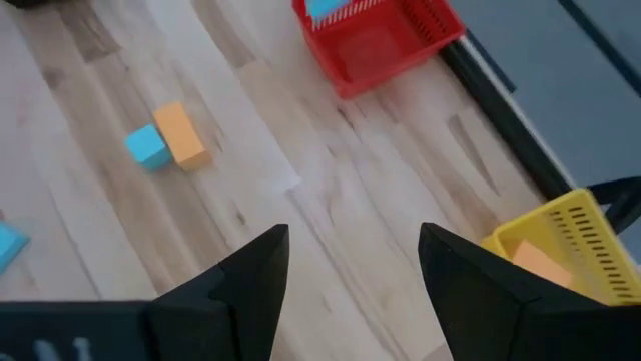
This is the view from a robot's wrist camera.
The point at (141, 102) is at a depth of 34.6cm.
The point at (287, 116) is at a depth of 35.9cm.
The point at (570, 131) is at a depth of 136.3cm.
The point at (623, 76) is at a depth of 145.2cm.
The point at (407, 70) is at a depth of 38.6cm.
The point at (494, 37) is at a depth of 143.3cm.
